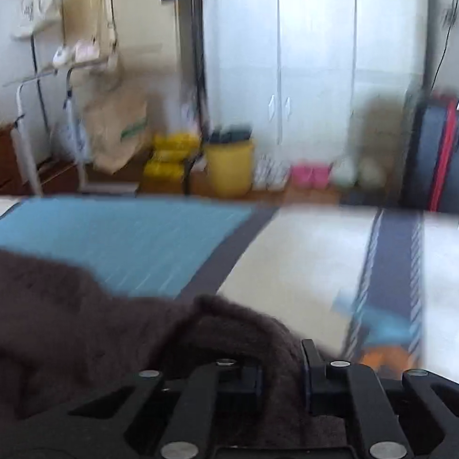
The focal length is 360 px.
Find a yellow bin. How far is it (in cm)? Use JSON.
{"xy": [230, 161], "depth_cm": 141.9}
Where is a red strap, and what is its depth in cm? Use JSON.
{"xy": [448, 136], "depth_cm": 86.4}
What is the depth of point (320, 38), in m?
1.428
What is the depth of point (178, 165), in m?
1.617
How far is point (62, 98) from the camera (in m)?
1.520
